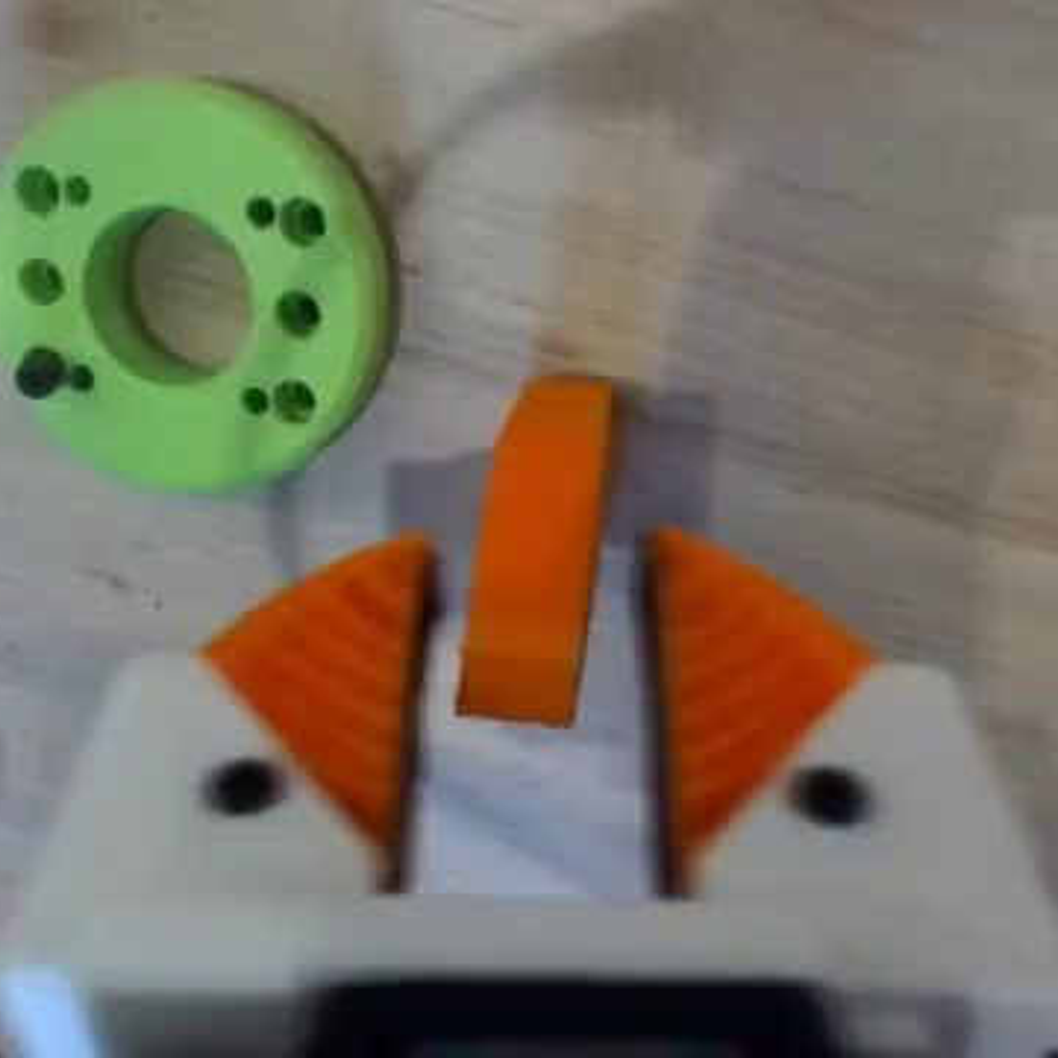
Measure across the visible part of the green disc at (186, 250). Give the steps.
True span ≈ 8.6 cm
Edges: (186, 83), (186, 489)
Span in the image = 489 − 83 = 406 px
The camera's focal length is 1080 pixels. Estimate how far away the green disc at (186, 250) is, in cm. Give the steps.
Depth = focal length × true span ÷ span in the image = 1080 × 8.6 ÷ 406 = 22.9 cm
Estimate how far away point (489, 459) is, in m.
0.253
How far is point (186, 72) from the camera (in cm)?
23.6
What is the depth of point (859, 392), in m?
0.238
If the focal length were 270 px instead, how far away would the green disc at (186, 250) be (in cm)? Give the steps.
Depth = focal length × true span ÷ span in the image = 270 × 8.6 ÷ 406 = 5.7 cm
